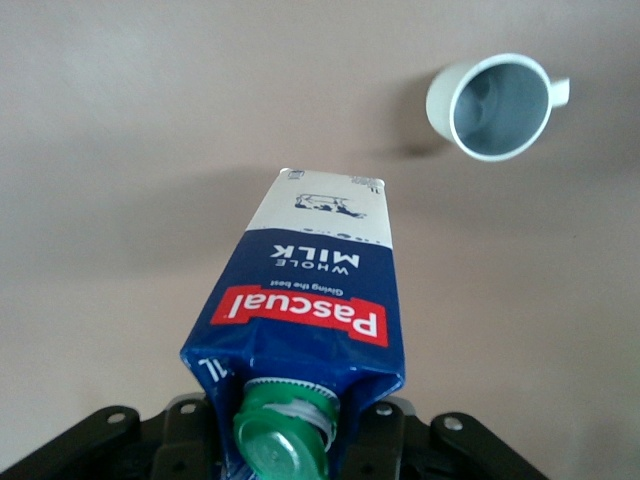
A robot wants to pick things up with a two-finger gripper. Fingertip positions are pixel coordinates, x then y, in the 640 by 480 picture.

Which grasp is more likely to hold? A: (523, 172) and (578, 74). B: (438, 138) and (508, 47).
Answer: B

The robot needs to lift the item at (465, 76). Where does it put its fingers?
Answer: [[464, 155], [507, 51]]

